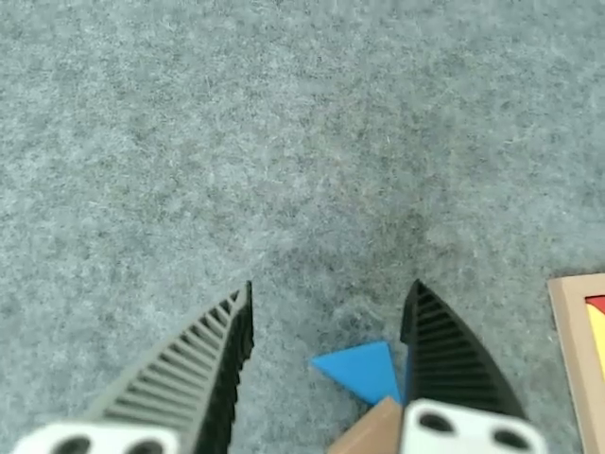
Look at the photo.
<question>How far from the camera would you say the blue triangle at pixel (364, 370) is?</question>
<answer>I'd say 17.6 centimetres.</answer>
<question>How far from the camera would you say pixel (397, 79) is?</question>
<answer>I'd say 21.5 centimetres.</answer>
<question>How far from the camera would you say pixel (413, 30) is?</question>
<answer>I'd say 22.2 centimetres.</answer>
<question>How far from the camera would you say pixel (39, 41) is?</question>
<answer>I'd say 20.7 centimetres.</answer>
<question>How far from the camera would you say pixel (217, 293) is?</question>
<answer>I'd say 18.5 centimetres.</answer>
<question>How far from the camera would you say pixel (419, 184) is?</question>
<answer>I'd say 20.3 centimetres.</answer>
